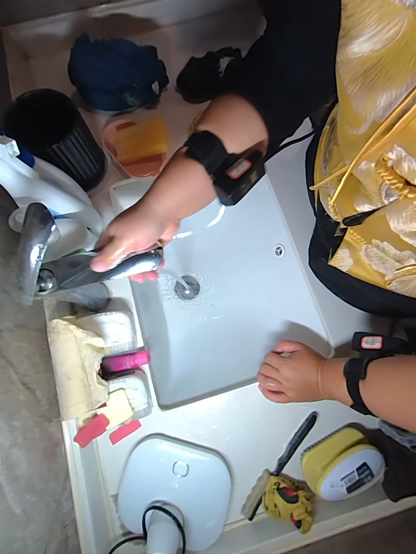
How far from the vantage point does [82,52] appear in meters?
0.49

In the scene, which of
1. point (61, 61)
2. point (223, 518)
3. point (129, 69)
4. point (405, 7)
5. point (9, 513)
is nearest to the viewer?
point (405, 7)

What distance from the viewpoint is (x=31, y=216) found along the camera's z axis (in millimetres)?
265

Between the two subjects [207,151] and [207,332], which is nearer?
[207,151]

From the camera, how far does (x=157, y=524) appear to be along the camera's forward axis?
35.5 cm

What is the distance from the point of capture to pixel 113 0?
559 mm

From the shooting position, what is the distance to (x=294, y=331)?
0.52 meters

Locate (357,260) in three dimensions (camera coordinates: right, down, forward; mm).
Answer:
(207, -23, 355)

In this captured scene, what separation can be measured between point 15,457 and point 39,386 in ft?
0.29

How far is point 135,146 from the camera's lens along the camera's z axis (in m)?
0.51

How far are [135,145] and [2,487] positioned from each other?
54.4cm

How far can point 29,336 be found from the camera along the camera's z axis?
374mm

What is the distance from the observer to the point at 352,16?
16.1cm

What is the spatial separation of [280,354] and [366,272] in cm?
19.2

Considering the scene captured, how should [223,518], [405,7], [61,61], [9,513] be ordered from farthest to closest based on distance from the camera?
1. [61,61]
2. [223,518]
3. [9,513]
4. [405,7]

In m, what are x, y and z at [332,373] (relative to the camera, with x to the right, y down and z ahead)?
(0.186, 0.144, 0.383)

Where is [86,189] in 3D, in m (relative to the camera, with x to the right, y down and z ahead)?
(-0.244, -0.175, 0.516)

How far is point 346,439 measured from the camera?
0.41 m

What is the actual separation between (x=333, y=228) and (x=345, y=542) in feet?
1.47

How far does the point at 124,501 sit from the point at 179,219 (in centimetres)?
44.1

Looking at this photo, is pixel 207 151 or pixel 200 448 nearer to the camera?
pixel 207 151

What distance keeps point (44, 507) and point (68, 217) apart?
38.4cm

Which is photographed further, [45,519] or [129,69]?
[129,69]
